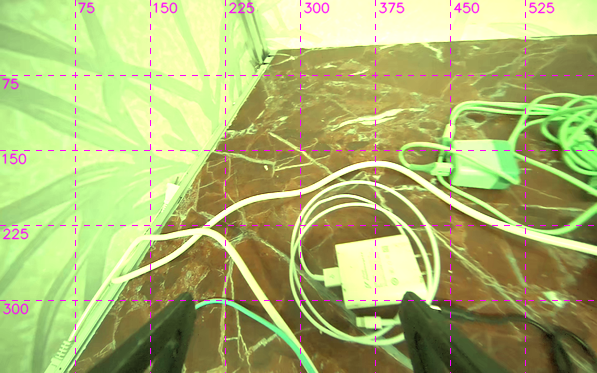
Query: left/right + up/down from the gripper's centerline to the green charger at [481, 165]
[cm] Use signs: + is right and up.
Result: [+17.2, +1.7]
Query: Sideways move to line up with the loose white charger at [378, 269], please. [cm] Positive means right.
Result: +6.4
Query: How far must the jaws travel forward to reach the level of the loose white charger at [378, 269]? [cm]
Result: 5.6
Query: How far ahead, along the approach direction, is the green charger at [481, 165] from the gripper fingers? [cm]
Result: 11.7
